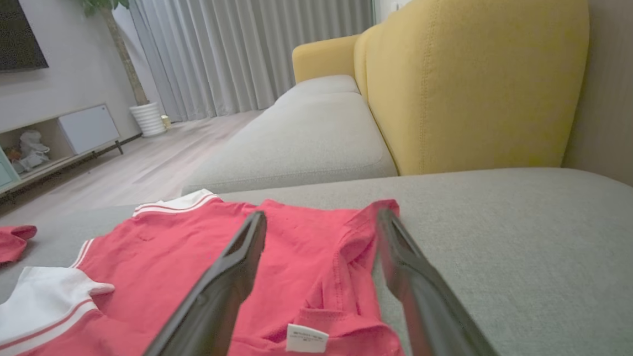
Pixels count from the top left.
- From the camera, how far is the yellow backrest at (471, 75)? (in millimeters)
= 485
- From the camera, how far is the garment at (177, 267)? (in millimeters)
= 306
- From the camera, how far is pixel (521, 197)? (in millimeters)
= 344
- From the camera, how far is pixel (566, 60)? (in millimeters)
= 460
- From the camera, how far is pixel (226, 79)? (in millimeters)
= 3826
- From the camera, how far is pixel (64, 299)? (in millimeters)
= 257
